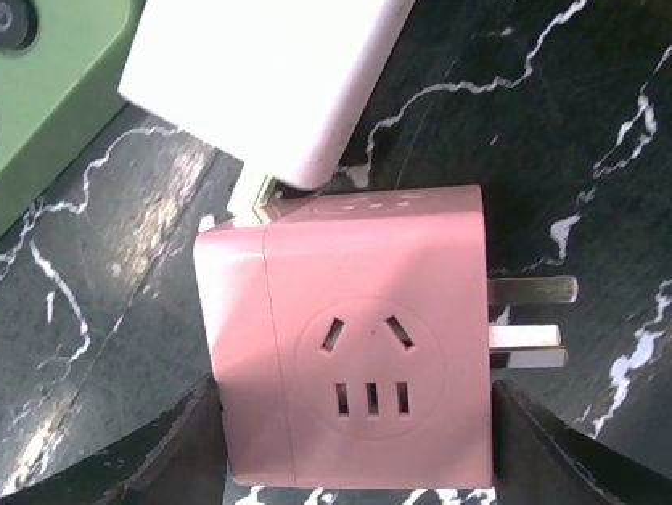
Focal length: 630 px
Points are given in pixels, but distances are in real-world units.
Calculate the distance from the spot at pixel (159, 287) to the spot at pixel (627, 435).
About 15 cm

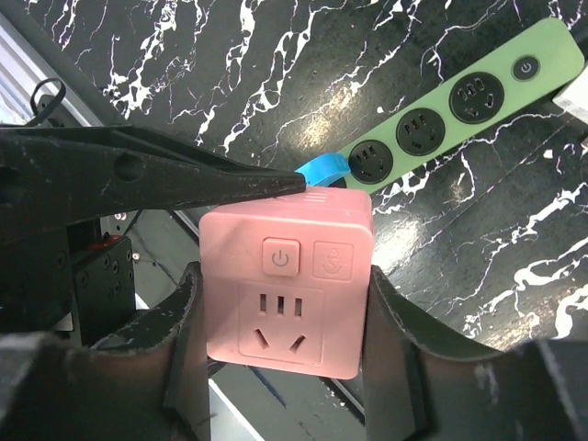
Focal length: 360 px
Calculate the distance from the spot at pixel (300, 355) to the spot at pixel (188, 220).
About 32 cm

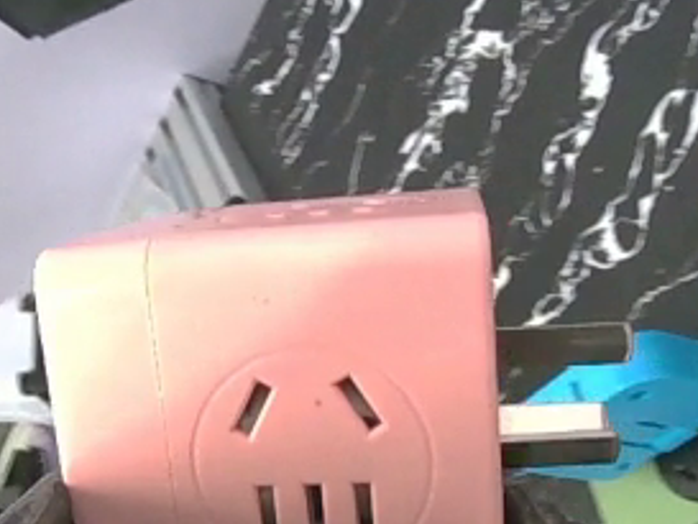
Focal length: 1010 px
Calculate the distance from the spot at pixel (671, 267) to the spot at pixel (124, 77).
About 53 cm

